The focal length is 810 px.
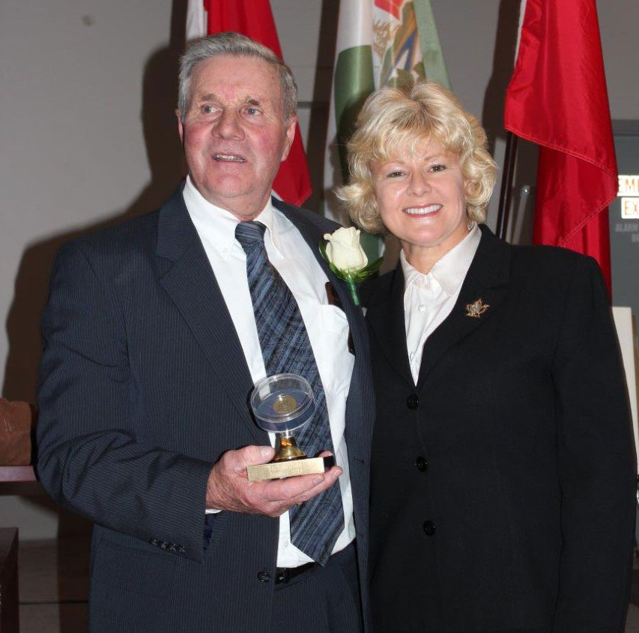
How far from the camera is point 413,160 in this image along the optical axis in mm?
2191

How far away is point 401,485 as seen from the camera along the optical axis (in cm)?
199

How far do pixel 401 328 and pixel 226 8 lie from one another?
76.7 inches

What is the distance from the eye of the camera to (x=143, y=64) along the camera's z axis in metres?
5.39

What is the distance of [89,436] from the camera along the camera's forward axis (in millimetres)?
1634

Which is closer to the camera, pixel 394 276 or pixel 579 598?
pixel 579 598

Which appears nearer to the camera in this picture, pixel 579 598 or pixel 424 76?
pixel 579 598

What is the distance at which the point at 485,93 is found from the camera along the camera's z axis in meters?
5.64

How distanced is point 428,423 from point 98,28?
14.3 ft

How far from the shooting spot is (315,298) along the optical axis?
2107mm

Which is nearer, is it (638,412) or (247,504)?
(247,504)

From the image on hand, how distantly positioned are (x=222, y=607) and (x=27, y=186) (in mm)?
4240

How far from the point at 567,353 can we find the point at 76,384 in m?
1.11

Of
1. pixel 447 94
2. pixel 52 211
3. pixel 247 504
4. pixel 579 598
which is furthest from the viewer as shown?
pixel 52 211

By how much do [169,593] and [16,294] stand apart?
13.1 ft

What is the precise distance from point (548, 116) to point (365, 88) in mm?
766

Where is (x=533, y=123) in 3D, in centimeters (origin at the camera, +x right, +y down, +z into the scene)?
(82, -74, 308)

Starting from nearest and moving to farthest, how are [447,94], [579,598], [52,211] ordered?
[579,598] → [447,94] → [52,211]

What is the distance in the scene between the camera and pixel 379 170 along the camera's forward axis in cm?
224

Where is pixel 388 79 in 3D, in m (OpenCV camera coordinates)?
(0.29, -0.98, 3.36)

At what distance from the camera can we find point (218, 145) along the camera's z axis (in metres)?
2.01

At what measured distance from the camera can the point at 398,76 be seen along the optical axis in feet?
11.0

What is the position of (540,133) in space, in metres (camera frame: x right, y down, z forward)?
(0.84, -0.69, 3.06)
